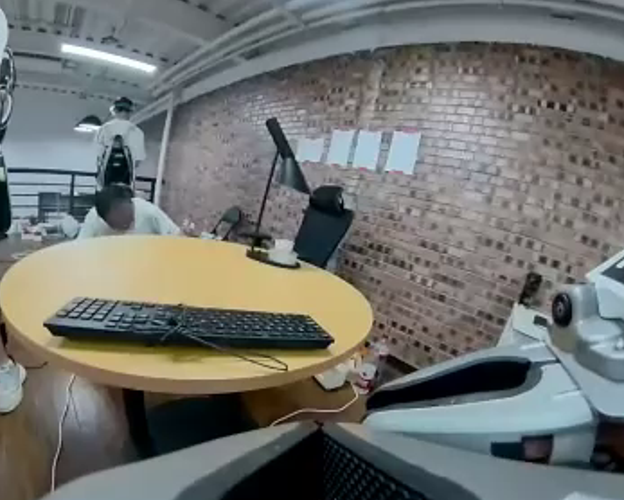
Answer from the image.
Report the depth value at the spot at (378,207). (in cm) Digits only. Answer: 200.1
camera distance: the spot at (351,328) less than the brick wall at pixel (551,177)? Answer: Yes
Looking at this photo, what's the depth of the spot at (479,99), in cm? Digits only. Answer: 154.2
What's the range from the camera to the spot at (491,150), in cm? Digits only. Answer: 150.0
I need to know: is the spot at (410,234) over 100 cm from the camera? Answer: Yes
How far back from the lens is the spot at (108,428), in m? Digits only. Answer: 0.845
